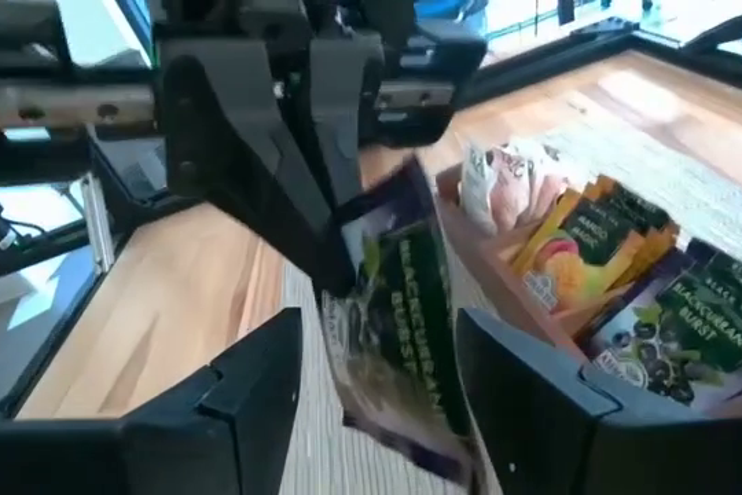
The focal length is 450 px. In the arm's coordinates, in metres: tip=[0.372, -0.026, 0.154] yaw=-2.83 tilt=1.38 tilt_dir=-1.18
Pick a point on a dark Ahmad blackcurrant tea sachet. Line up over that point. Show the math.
Dark Ahmad blackcurrant tea sachet: pixel (386, 325)
Where the gripper would land: (388, 324)
Gap right in the image: about 0.001 m
Gap up in the image: about -0.001 m
Image right, in the arm's axes = (cos(yaw), sin(yaw)) = (cos(-2.83), sin(-2.83)) = (-0.952, -0.307)
Image up, in the arm's axes = (-sin(yaw), cos(yaw)) = (0.307, -0.952)
Move = gap right * image right + gap up * image up = 0.001 * (-0.952, -0.307) + (-0.001) * (0.307, -0.952) = (-0.001, 0.001) m
New position = tip + move = (0.372, -0.026) + (-0.001, 0.001) = (0.371, -0.025) m
Distance to move = sqrt((-0.001)^2 + 0.001^2) = 0.001 m
Already lined up (within 0.02 m)? 0.001 < 0.02, so yes
